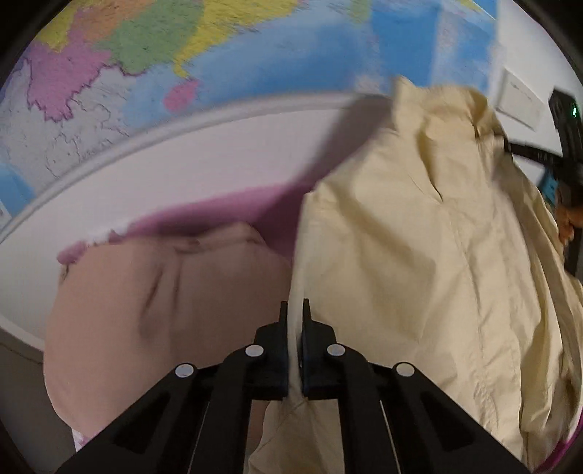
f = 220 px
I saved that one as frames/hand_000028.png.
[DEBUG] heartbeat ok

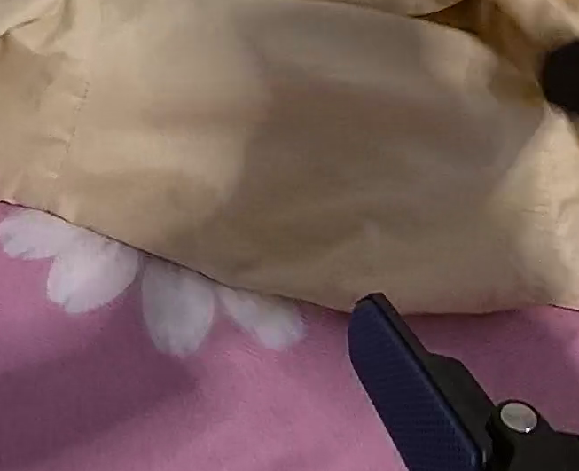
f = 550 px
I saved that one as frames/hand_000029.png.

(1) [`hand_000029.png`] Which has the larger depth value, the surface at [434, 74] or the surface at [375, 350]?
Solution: surface at [434, 74]
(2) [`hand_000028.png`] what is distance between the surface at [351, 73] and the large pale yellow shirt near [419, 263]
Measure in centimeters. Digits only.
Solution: 21
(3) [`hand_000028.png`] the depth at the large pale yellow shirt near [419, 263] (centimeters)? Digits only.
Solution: 14
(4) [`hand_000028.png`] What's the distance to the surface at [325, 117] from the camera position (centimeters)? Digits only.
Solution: 21
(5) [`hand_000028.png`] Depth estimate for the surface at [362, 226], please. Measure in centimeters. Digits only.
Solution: 15
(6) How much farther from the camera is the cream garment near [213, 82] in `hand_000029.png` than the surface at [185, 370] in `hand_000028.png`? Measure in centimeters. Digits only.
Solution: 11
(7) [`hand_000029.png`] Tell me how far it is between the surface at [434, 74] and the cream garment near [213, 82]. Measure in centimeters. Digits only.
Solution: 9
